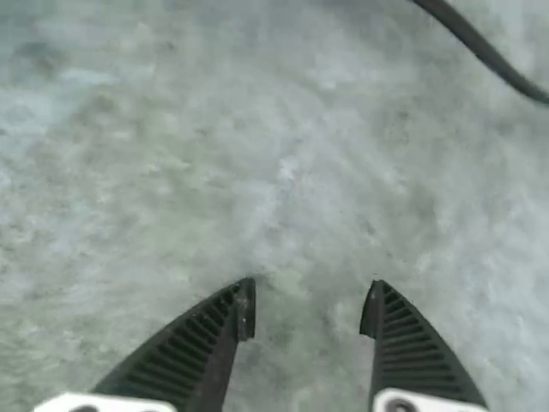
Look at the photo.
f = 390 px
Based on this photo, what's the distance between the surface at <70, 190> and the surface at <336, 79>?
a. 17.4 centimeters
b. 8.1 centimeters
b
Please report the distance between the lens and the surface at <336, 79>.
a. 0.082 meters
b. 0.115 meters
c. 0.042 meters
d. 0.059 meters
b
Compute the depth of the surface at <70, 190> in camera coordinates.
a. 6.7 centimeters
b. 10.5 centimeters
b
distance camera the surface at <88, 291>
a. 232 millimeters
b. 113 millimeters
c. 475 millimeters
b
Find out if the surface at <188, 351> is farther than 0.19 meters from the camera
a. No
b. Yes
a
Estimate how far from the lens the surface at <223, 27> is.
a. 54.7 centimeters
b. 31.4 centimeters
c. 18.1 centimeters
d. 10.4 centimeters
d
